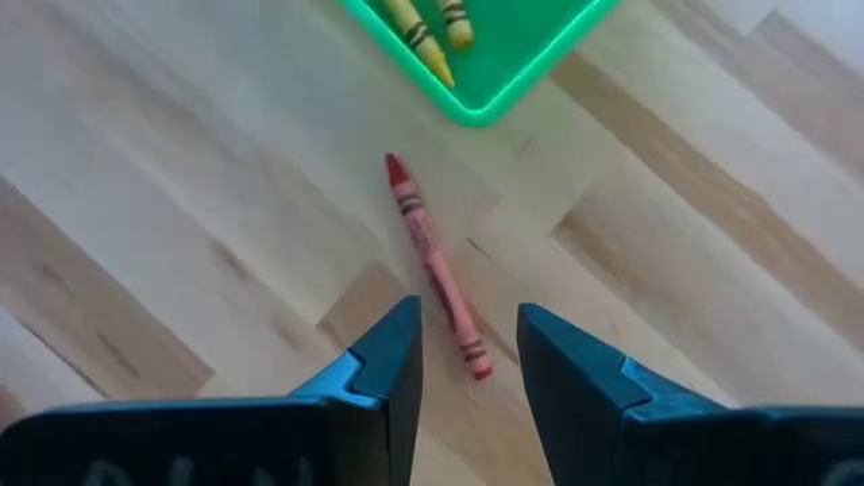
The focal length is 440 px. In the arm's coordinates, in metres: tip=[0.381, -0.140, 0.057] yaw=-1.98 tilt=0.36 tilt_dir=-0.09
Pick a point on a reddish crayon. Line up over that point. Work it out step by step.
Reddish crayon: pixel (412, 208)
Spot straight below the gripper: (485, 287)
Error right in the image ~ -0.028 m
Error up in the image ~ 0.030 m
Image right, in the arm's axes = (cos(yaw), sin(yaw)) = (cos(-1.98), sin(-1.98)) = (-0.398, -0.917)
Image up, in the arm's axes = (-sin(yaw), cos(yaw)) = (0.917, -0.398)
Move = error right * image right + error up * image up = -0.028 * (-0.398, -0.917) + 0.030 * (0.917, -0.398) = (0.039, 0.014) m
New position = tip + move = (0.381, -0.140) + (0.039, 0.014) = (0.420, -0.126) m
Distance to move = sqrt(0.039**2 + 0.014**2) = 0.041 m
Lined up to begin with (within 0.02 m)? 0.041 >= 0.02, so no
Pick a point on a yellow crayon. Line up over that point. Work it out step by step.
Yellow crayon: pixel (421, 39)
Spot straight below the gripper: (485, 287)
Error right in the image ~ -0.022 m
Error up in the image ~ 0.089 m
Image right, in the arm's axes = (cos(yaw), sin(yaw)) = (cos(-1.98), sin(-1.98)) = (-0.398, -0.917)
Image up, in the arm's axes = (-sin(yaw), cos(yaw)) = (0.917, -0.398)
Move = error right * image right + error up * image up = -0.022 * (-0.398, -0.917) + 0.089 * (0.917, -0.398) = (0.090, -0.015) m
New position = tip + move = (0.381, -0.140) + (0.090, -0.015) = (0.471, -0.155) m
Distance to move = sqrt(0.090**2 + (-0.015)**2) = 0.091 m
Lined up to begin with (within 0.02 m)? 0.091 >= 0.02, so no
